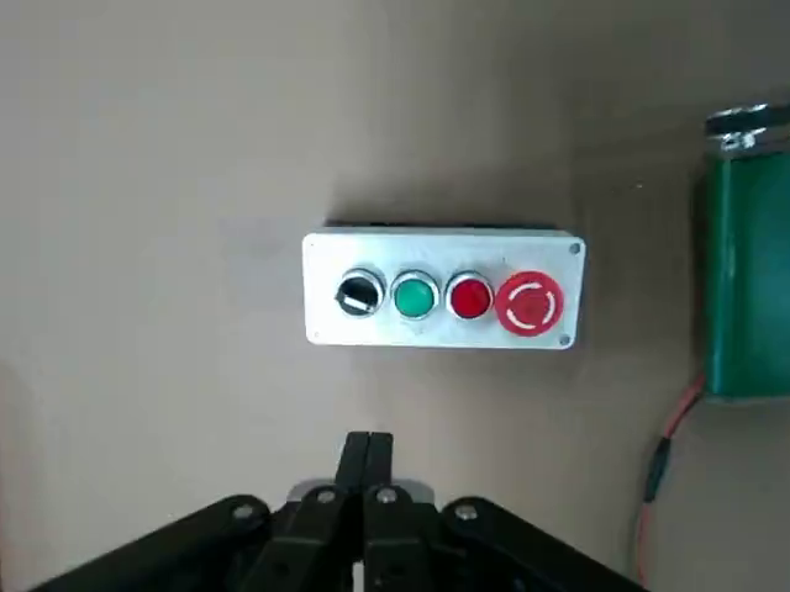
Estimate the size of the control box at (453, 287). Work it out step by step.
Real size ≈ 16.8 cm
Edge pixels: (304, 285), (581, 290)
Apparent size = sqrt((581 - 304)^2 + (290 - 285)^2) = 277 px
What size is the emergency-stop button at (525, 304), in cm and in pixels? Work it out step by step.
Real size ≈ 3.9 cm
Edge pixels: (495, 304), (563, 304)
Apparent size = 563 - 495 = 68 px
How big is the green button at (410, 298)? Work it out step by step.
Real size ≈ 2.3 cm
Edge pixels: (394, 298), (433, 298)
Apparent size = 433 - 394 = 39 px
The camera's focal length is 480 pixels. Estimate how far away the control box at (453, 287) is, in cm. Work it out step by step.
Depth = focal length * real size / apparent size = 480 * 16.8 / 277 = 29.1 cm
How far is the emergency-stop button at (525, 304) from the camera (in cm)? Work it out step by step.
Depth = focal length * real size / apparent size = 480 * 3.9 / 68 = 27.5 cm
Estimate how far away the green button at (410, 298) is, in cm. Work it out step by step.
Depth = focal length * real size / apparent size = 480 * 2.3 / 39 = 28.3 cm
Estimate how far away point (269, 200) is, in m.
0.348
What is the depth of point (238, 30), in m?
0.318
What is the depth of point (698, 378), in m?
0.374
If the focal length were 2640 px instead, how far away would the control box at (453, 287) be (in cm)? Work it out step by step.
Depth = focal length * real size / apparent size = 2640 * 16.8 / 277 = 160.1 cm
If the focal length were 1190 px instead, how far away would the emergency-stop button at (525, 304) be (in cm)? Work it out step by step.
Depth = focal length * real size / apparent size = 1190 * 3.9 / 68 = 68.2 cm
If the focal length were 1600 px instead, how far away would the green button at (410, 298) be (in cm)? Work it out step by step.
Depth = focal length * real size / apparent size = 1600 * 2.3 / 39 = 94.4 cm
